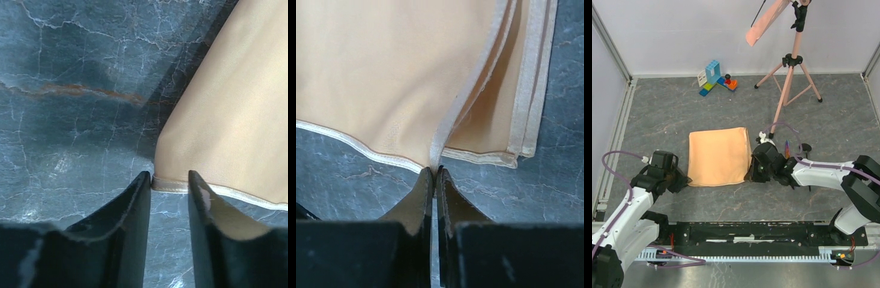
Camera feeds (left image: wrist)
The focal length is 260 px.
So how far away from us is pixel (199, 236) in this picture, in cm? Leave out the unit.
8.4
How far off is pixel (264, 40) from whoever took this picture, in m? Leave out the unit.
0.156
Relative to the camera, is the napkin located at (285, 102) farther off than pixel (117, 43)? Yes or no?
yes
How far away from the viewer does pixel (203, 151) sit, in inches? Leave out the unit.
6.9
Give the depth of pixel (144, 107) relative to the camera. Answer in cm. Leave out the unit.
15.6
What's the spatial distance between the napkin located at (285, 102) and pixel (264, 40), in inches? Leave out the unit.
2.4
